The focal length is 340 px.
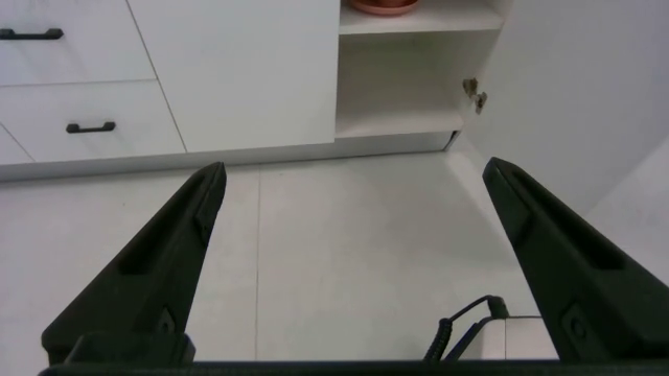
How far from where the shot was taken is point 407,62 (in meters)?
1.19

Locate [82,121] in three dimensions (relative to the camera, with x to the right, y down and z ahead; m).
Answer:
(-0.582, -0.163, 0.786)

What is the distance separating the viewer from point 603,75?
582 mm

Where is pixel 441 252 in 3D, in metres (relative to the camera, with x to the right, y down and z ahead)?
(0.261, 0.146, 0.846)

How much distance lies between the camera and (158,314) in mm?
74

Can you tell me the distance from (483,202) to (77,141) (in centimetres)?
104.6

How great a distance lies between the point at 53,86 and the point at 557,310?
939 mm

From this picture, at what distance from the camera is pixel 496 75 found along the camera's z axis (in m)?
0.82

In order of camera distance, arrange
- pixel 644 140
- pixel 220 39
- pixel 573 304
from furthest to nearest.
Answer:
pixel 220 39
pixel 644 140
pixel 573 304

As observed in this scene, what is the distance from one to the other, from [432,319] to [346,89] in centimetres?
69.5

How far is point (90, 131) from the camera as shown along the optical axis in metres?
0.78

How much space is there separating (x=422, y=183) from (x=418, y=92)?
0.30m

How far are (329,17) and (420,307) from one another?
2.097 ft

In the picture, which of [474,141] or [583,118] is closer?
[583,118]

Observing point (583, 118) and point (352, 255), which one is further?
point (352, 255)

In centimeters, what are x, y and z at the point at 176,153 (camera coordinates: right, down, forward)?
(-41.0, -10.3, 88.6)

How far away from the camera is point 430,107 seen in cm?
102.6

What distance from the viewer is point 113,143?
0.84 meters

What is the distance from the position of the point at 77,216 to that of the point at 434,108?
1013 millimetres

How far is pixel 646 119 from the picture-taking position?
53.3 centimetres

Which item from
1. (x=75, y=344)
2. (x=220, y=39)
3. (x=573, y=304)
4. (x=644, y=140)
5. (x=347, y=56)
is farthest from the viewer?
(x=347, y=56)

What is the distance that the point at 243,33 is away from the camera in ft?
2.27

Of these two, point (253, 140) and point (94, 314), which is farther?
point (253, 140)
